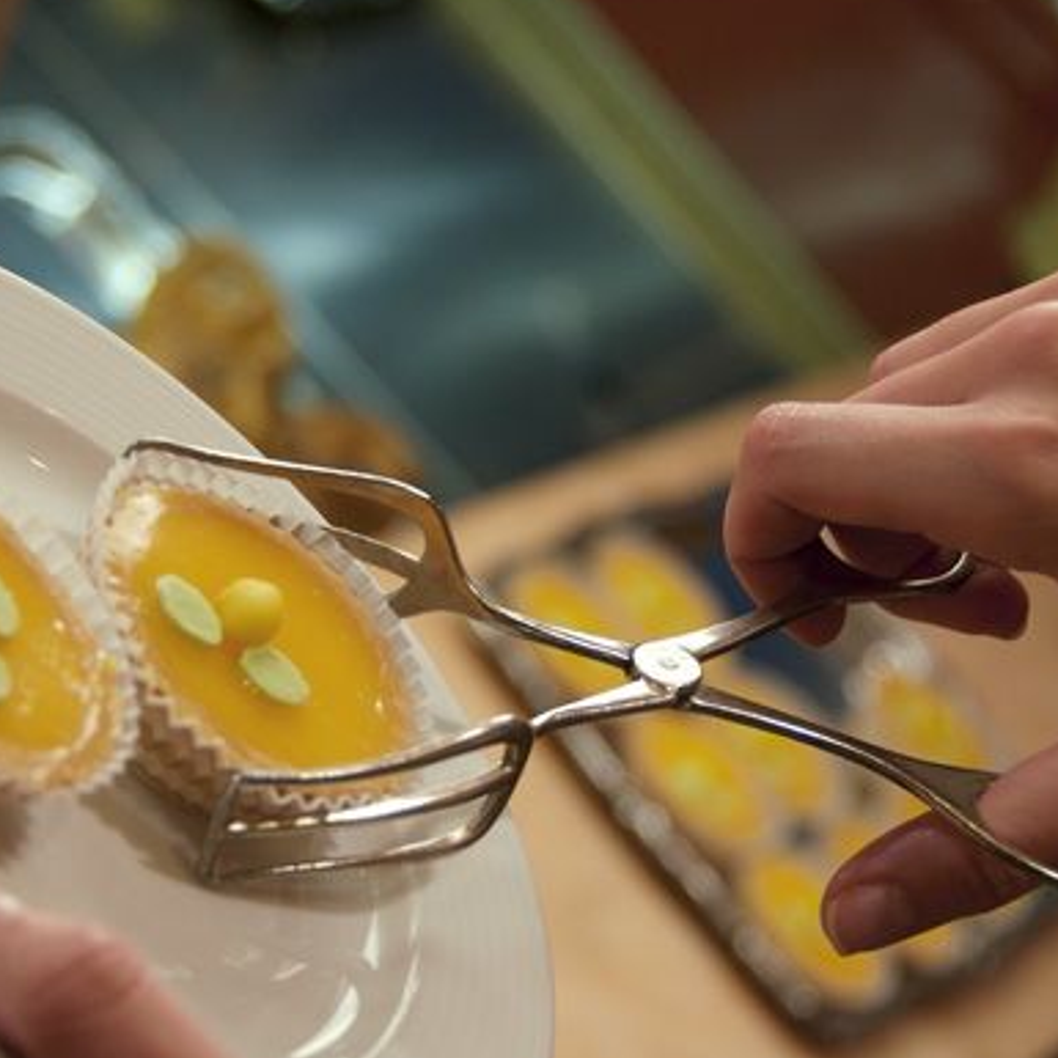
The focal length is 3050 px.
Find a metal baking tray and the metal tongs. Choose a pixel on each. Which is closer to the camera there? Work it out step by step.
Metal baking tray: at (790, 823), depth: about 111.0 cm
Metal tongs: at (518, 737), depth: about 59.5 cm
Compare the depths: 59.5 < 111.0
Closer to the camera: metal tongs
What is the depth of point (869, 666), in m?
1.217
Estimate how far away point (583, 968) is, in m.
0.992
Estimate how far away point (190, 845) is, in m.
0.604
